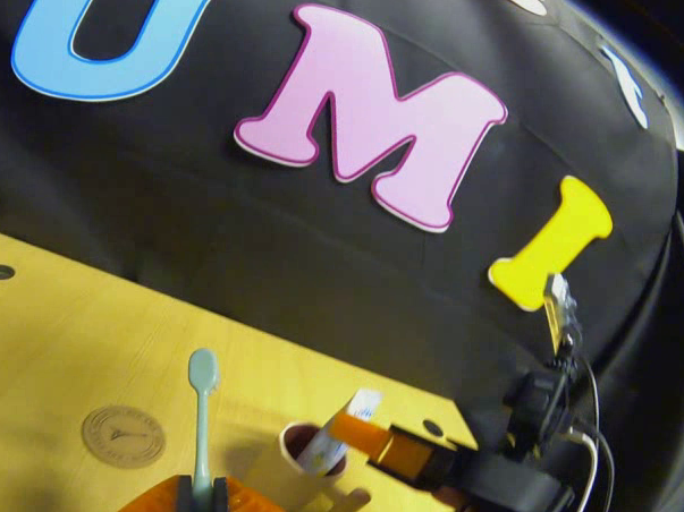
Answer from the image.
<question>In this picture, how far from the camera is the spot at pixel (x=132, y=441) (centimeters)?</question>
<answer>27.3 cm</answer>
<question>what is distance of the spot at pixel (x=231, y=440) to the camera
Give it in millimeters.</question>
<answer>349 mm</answer>
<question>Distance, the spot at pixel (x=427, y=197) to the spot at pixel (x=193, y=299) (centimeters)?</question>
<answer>44.0 cm</answer>
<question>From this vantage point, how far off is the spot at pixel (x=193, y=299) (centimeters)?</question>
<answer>59.3 cm</answer>
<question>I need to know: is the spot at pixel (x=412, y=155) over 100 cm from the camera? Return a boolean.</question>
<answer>false</answer>
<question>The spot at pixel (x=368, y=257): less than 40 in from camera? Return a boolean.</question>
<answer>true</answer>
